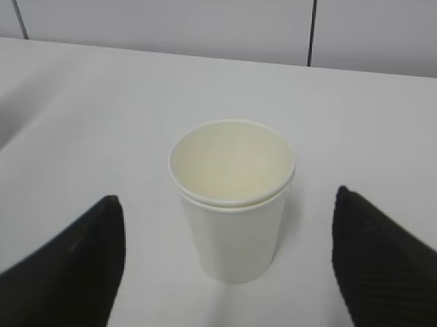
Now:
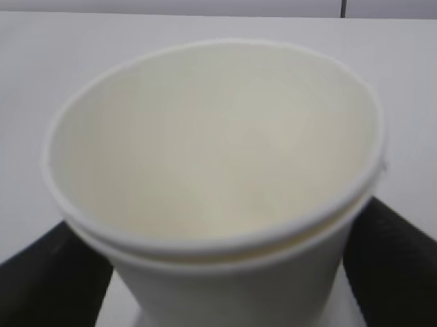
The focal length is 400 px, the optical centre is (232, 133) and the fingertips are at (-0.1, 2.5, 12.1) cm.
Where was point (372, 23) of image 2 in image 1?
[324, 71]
